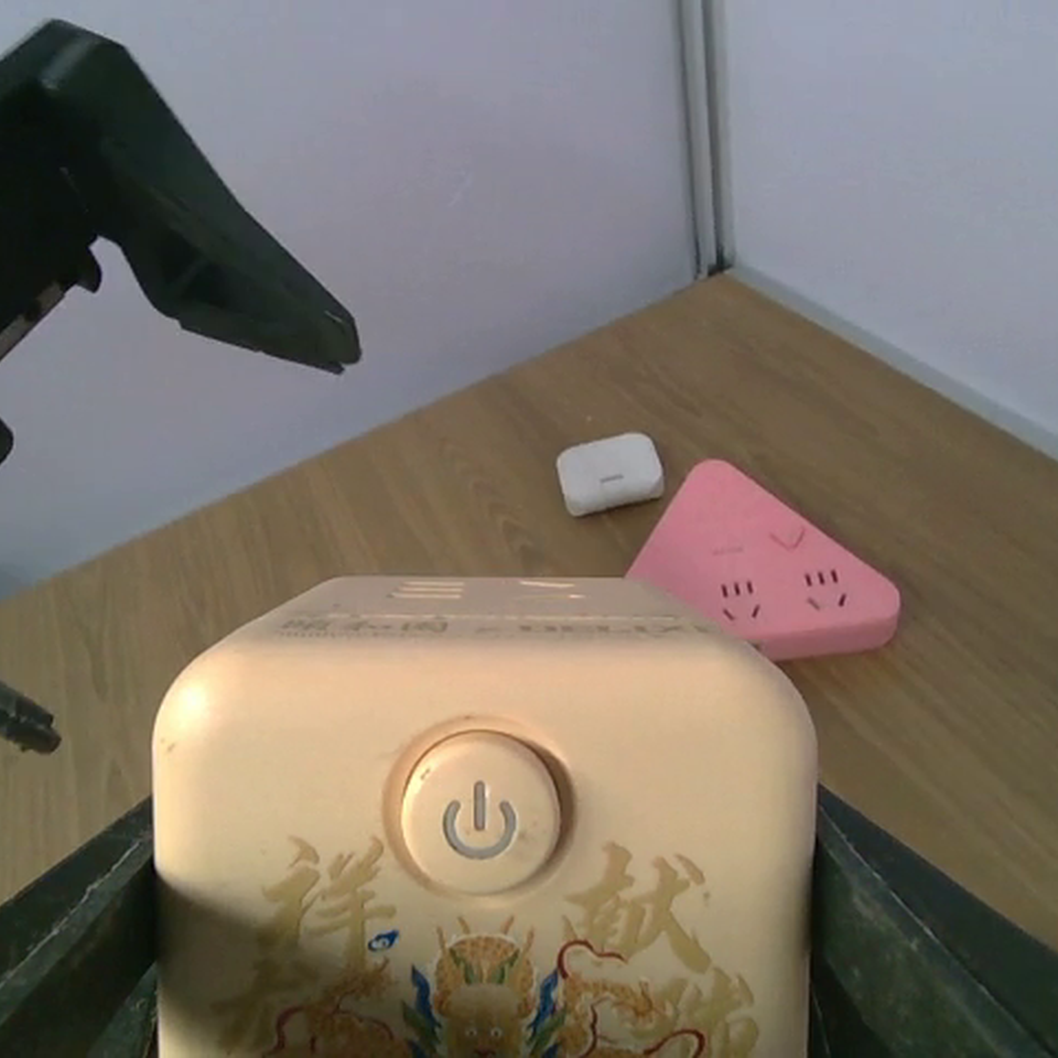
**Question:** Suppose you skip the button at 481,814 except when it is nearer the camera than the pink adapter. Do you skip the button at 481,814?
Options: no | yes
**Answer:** no

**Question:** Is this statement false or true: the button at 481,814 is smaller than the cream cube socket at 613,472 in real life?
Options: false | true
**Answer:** true

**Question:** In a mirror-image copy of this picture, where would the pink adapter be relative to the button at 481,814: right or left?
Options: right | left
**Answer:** left

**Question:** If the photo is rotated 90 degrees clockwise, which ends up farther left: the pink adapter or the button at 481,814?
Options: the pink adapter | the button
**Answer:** the button

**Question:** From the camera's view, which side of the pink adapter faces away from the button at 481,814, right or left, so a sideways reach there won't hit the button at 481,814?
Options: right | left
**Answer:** right

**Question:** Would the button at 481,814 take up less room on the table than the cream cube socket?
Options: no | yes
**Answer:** yes

